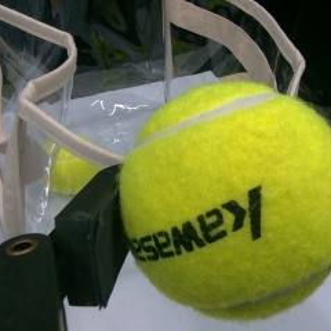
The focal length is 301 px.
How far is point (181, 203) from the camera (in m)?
0.067
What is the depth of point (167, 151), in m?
0.069
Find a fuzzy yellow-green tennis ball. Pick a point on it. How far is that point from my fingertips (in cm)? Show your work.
Where the fingertips would meet: at (228, 182), depth ≈ 11.2 cm
Fuzzy yellow-green tennis ball: at (237, 200), depth ≈ 6.4 cm
Forward = object depth - fingertip depth = 6.4 - 11.2 = -4.8 cm
Right of the fingertips ≈ -0.2 cm
Down from the fingertips ≈ 0.1 cm
Distance = √(forward² + right² + down²) = √((-4.8)² + (-0.2)² + 0.1²) = 4.8 cm
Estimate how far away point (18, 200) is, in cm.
17.7
